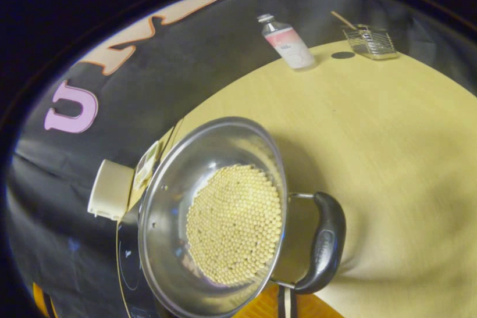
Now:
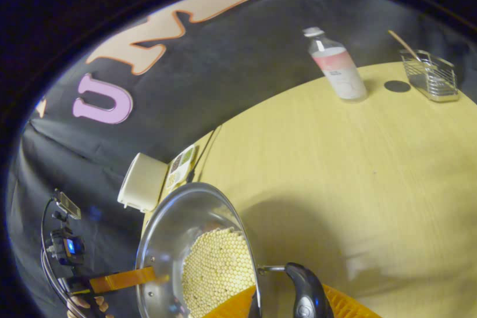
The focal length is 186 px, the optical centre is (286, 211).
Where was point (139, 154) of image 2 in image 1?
[104, 161]
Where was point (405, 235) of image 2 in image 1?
[384, 149]
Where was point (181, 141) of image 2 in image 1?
[144, 142]
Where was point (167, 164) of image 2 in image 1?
[132, 168]
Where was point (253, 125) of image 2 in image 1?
[214, 108]
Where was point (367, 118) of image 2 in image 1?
[319, 78]
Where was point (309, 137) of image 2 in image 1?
[269, 101]
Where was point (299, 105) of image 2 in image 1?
[256, 83]
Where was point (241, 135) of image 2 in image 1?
[203, 118]
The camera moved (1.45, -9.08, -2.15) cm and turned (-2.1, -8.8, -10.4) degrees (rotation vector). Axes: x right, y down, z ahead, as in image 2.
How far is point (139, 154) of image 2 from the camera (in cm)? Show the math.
In image 1: (104, 161)
Lens distortion: too large to triangulate
Estimated depth ≈ 51.6 cm
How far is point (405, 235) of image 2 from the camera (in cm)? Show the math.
In image 1: (384, 149)
Lens distortion: too large to triangulate
Estimated depth ≈ 17.4 cm
